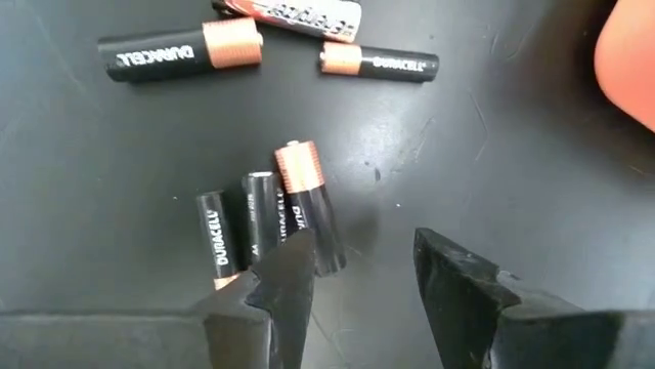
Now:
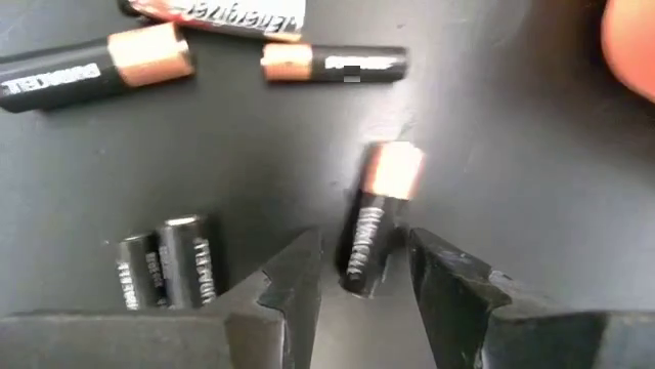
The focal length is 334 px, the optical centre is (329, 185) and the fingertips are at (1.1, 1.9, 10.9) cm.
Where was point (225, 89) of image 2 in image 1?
[286, 76]
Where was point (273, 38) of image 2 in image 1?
[333, 38]
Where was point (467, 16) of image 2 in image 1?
[487, 34]
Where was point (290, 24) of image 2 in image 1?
[348, 28]
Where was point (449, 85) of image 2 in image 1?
[467, 90]
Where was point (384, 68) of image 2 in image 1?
[420, 70]
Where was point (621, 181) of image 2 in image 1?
[599, 180]
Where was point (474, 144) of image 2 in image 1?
[484, 141]
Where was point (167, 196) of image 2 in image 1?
[234, 161]
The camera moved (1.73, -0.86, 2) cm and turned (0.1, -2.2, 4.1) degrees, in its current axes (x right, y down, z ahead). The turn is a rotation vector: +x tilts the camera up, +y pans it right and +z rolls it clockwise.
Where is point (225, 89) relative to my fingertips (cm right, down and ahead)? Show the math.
In image 1: (286, 76)
Lens distortion: small
Corrected for the turn = (286, 76) rotated by (-0.1, 2.2, -4.1) degrees = (291, 80)
Shift in x = 291 - 225 = 66 px
Pixels from centre = 291 - 329 = -38 px
Depth = (focal length * move right - pixels from centre * move ahead) / shift = (334 * 1.73 - (-38) * 2) / 66 = (577.82 - (-76)) / 66 = 653.82 / 66 = 9.9 cm
Right of the camera = (x - centre x) * depth / focal length = (225 - 329) * 9.9 / 334 = -3.1 cm
Down from the camera = (y - centre y) * depth / focal length = (89 - 185) * 9.9 / 334 = -2.8 cm
Offset = (right, down, depth) - fingertips = (-3.1, -2.8, 9.9) - (1.1, 1.9, 10.9) = (-4.2, -4.7, -1.0) cm
Would the fingertips close on that exact spot? no
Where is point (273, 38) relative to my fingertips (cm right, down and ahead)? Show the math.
In image 1: (333, 38)
Lens distortion: small
Corrected for the turn = (333, 38) rotated by (-0.1, 2.2, -4.1) degrees = (335, 38)
Shift in x = 335 - 273 = 62 px
Pixels from centre = 335 - 329 = 6 px
Depth = (focal length * move right - pixels from centre * move ahead) / shift = (334 * 1.73 - 6 * 2) / 62 = (577.82 - 12) / 62 = 565.82 / 62 = 9.1 cm
Right of the camera = (x - centre x) * depth / focal length = (273 - 329) * 9.1 / 334 = -1.5 cm
Down from the camera = (y - centre y) * depth / focal length = (38 - 185) * 9.1 / 334 = -4.0 cm
Offset = (right, down, depth) - fingertips = (-1.5, -4.0, 9.1) - (1.1, 1.9, 10.9) = (-2.6, -5.9, -1.8) cm
Would the fingertips close on that exact spot? no
